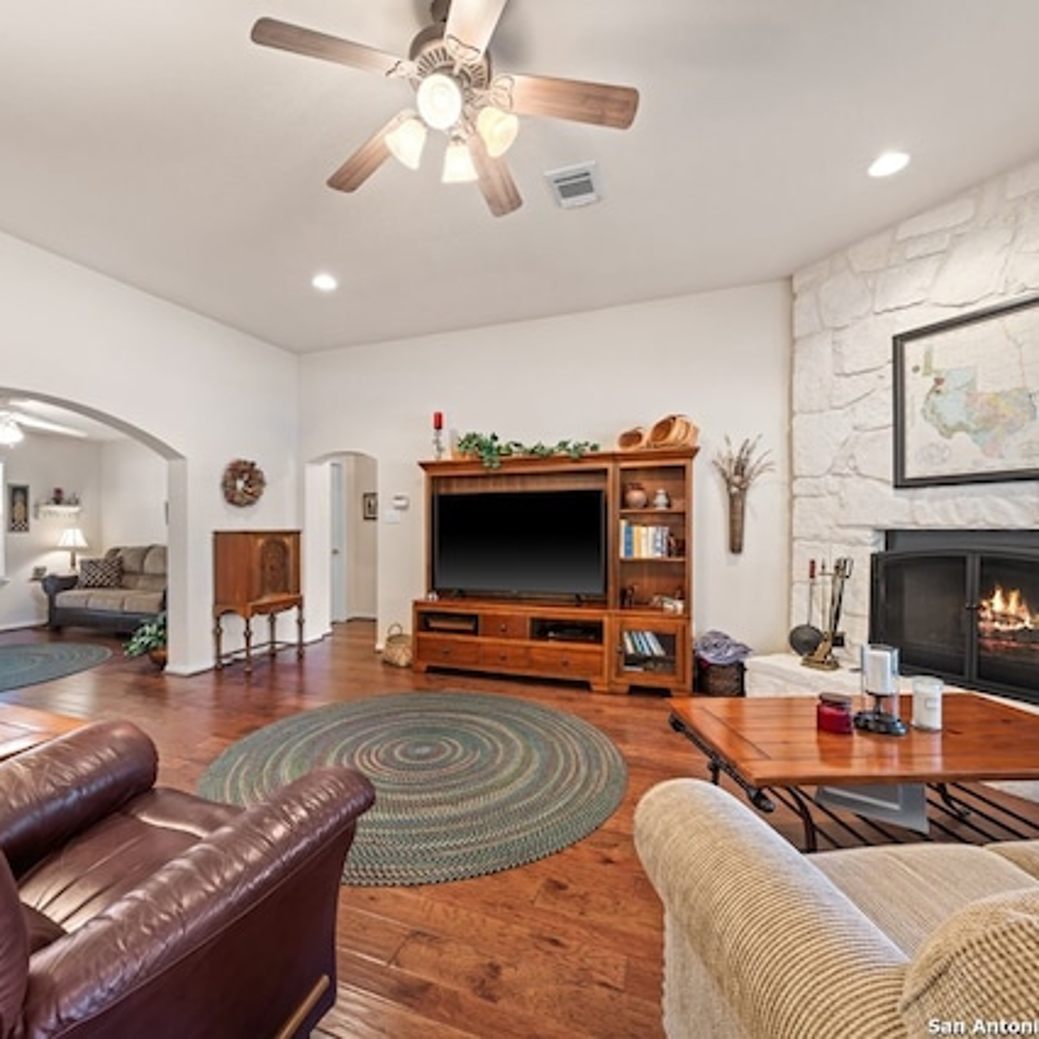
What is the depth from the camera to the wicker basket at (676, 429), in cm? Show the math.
Opposite edges: (648, 432), (699, 430)
True size across the view ≈ 35.4 cm
Size in pixels = √((699 − 648)² + (432 − 430)²) = 51 px
Focal length ≈ 540 px
Depth = focal length × true size / size in pixels = 540 × 35.4 / 51 = 374.8 cm
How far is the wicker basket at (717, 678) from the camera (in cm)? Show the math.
Opposite edges: (695, 678), (744, 678)
True size across the view ≈ 32.8 cm
Size in pixels = 744 − 695 = 49 px
Depth = focal length × true size / size in pixels = 540 × 32.8 / 49 = 361.5 cm
